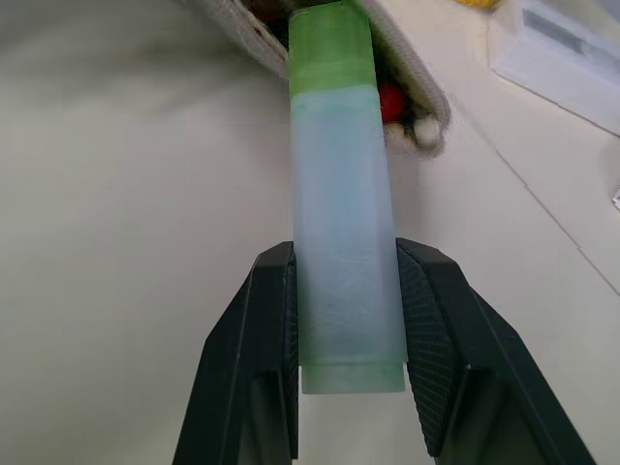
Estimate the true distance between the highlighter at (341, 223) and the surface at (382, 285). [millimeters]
17

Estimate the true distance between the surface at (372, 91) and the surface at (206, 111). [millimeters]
118

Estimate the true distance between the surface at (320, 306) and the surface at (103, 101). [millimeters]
159

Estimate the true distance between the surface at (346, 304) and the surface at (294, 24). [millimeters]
81

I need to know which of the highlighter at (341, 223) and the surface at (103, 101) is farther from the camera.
surface at (103, 101)

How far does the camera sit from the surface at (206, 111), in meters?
0.193

